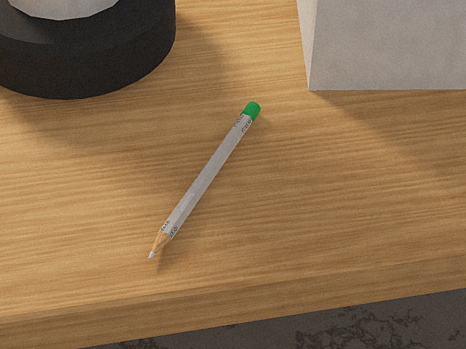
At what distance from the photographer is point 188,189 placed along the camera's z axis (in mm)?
406

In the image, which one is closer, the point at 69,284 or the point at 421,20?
the point at 69,284

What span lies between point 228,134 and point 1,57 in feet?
0.379

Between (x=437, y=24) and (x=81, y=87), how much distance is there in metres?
0.173

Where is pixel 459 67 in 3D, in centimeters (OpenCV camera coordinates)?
(11.3, -5.3, 45.2)

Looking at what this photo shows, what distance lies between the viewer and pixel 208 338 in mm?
1269

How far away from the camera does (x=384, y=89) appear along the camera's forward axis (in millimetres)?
461

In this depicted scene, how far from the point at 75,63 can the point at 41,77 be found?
19mm

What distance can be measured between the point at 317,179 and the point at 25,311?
0.143 m

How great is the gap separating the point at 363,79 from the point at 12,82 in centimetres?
17.4

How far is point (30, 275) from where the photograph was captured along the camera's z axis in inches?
14.83

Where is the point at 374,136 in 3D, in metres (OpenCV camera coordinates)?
(0.068, -0.018, 0.437)

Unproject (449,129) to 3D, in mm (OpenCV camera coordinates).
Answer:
(105, -22, 441)

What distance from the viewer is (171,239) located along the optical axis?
0.386 metres

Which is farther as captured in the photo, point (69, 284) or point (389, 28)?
point (389, 28)

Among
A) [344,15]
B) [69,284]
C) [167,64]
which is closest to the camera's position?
[69,284]

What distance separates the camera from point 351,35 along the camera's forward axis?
435mm

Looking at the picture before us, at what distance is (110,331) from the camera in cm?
38.1

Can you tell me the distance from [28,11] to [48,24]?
13 mm

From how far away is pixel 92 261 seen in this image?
0.382 metres

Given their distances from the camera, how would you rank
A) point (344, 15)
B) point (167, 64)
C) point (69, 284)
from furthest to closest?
point (167, 64) > point (344, 15) > point (69, 284)

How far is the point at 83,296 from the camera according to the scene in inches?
14.56
